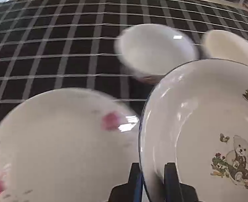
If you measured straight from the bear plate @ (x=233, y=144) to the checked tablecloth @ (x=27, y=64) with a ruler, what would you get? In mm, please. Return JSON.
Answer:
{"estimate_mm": 329}
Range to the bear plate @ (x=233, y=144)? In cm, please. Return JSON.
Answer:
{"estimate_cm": 15.2}
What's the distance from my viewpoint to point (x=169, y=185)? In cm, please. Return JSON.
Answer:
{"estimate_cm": 8.9}
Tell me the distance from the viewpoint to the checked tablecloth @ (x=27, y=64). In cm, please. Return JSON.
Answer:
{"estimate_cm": 32.4}
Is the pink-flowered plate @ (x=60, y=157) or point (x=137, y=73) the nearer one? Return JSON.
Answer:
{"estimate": "pink-flowered plate @ (x=60, y=157)"}
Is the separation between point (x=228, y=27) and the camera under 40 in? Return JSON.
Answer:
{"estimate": true}
